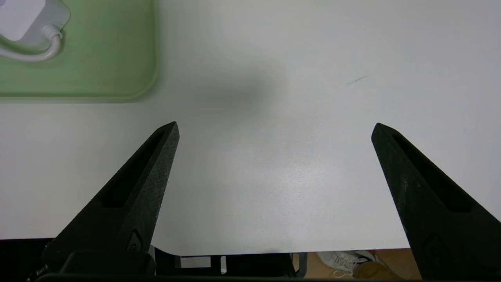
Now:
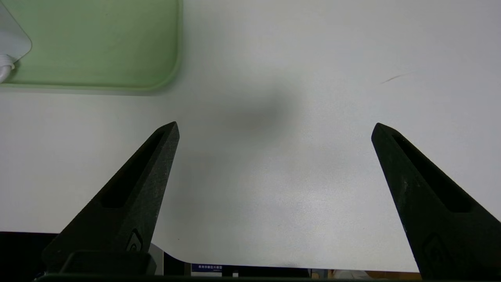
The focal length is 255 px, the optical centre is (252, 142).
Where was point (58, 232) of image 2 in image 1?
[55, 234]
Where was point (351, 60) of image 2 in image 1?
[322, 62]
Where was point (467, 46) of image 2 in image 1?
[425, 48]
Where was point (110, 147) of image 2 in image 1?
[97, 153]
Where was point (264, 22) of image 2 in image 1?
[239, 28]
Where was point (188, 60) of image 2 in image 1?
[167, 67]
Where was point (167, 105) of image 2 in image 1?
[150, 110]
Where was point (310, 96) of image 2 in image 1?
[285, 98]
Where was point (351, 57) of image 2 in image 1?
[322, 60]
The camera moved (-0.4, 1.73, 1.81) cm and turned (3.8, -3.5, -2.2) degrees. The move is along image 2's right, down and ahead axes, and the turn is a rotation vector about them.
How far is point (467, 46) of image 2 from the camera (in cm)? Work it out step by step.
In image 1: (425, 48)
Lens distortion: small
With the camera's turn undone = (425, 48) rotated by (-3.8, 3.5, 2.2) degrees = (448, 70)
Disparity in y = 70 − 46 = 24 px
Pixels from centre = 70 − 142 = -72 px
Depth = (focal length × move down − pixels from centre × move ahead) ÷ disparity = (255 × 1.73 − (-72) × 1.81) ÷ 24 = (441.15 − (-130.32)) ÷ 24 = 571.47 ÷ 24 = 23.8 cm
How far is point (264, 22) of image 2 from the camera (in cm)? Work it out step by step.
In image 1: (239, 28)
Lens distortion: small
With the camera's turn undone = (239, 28) rotated by (-3.8, 3.5, 2.2) degrees = (259, 48)
Disparity in y = 48 − 22 = 26 px
Pixels from centre = 48 − 142 = -94 px
Depth = (focal length × move down − pixels from centre × move ahead) ÷ disparity = (255 × 1.73 − (-94) × 1.81) ÷ 26 = (441.15 − (-170.14)) ÷ 26 = 611.29 ÷ 26 = 23.5 cm
